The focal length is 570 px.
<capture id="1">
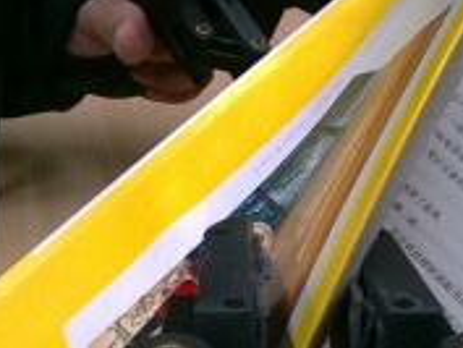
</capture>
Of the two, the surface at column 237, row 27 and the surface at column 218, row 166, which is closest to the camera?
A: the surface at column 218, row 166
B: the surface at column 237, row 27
A: the surface at column 218, row 166
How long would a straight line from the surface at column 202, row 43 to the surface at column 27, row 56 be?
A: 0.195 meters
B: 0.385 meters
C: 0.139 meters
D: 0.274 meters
C: 0.139 meters
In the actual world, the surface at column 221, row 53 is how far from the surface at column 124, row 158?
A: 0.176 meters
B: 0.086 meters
A: 0.176 meters
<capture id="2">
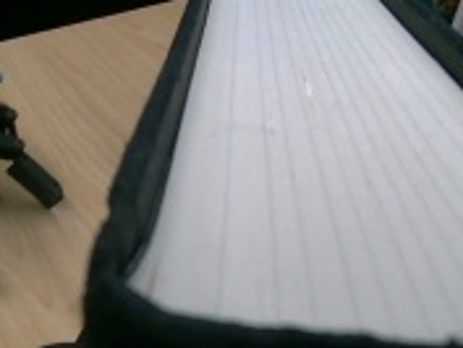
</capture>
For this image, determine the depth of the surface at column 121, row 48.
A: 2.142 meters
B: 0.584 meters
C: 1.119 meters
B: 0.584 meters
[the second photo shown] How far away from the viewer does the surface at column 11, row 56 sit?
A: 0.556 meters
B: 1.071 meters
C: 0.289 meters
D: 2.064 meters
A: 0.556 meters
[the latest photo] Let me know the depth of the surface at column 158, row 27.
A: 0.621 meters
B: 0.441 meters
A: 0.621 meters
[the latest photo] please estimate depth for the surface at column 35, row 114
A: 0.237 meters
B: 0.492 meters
B: 0.492 meters
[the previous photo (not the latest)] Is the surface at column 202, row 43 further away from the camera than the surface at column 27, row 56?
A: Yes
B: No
B: No
